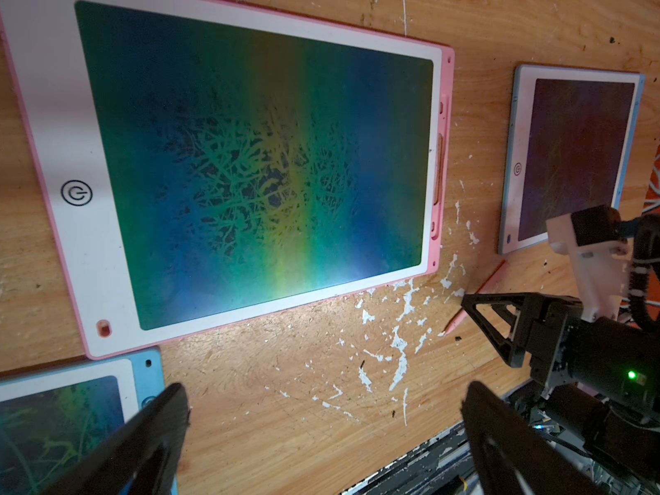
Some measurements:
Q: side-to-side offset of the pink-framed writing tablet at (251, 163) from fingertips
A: Just about 0.048 m to the left.
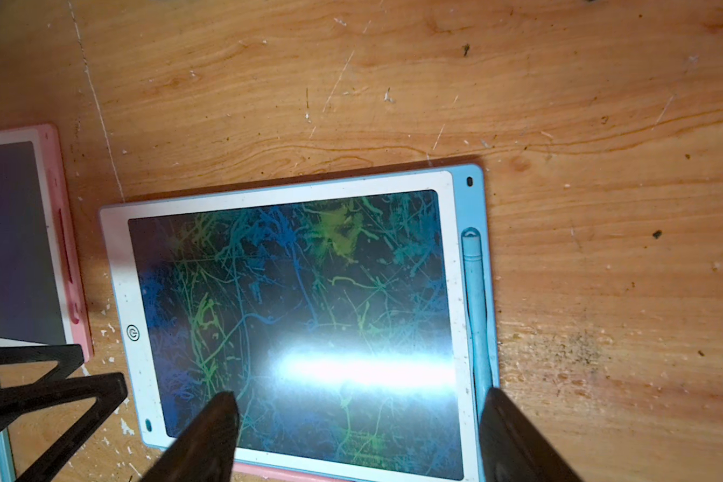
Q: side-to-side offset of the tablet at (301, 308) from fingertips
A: Just about 0.042 m to the left.
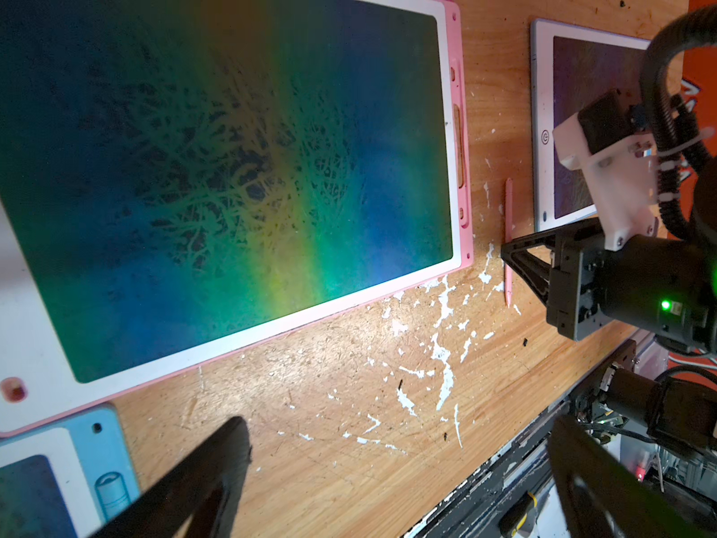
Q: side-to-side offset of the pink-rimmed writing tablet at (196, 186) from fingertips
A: Just about 0.101 m to the left.
